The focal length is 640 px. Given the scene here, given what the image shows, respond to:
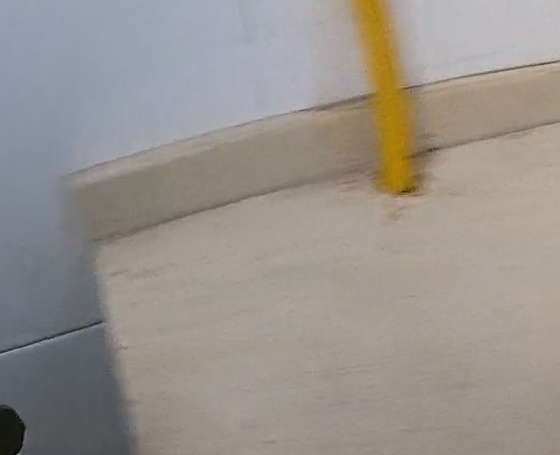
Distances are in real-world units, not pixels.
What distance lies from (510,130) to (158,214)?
0.247 metres

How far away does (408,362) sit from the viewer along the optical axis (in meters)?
0.277

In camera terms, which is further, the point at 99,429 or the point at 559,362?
the point at 99,429

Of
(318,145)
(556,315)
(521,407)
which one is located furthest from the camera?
(318,145)

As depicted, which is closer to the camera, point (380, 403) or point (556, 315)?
point (380, 403)

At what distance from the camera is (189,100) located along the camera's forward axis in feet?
1.191

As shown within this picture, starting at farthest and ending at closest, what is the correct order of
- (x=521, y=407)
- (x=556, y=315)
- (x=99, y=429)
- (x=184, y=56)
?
1. (x=99, y=429)
2. (x=184, y=56)
3. (x=556, y=315)
4. (x=521, y=407)

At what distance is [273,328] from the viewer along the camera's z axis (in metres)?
0.301

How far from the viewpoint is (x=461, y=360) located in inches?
10.82

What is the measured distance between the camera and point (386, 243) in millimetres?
344

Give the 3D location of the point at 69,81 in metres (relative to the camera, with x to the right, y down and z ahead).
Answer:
(-0.110, -0.082, 0.332)

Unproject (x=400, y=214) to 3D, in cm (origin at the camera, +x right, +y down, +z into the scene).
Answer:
(6.9, -0.8, 36.5)

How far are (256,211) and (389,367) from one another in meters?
0.138

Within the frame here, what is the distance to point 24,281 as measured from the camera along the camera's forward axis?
38.6 centimetres

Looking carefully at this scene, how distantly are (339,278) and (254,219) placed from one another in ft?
0.233

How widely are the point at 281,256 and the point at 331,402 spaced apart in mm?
101

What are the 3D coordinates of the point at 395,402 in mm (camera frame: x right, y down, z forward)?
(49, 71, 260)

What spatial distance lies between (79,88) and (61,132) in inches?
1.08

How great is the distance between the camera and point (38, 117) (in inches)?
13.23

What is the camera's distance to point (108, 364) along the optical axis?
0.444 metres

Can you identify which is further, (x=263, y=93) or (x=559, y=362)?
(x=263, y=93)

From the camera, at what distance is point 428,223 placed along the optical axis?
35.7cm

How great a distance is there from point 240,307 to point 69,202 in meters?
0.130
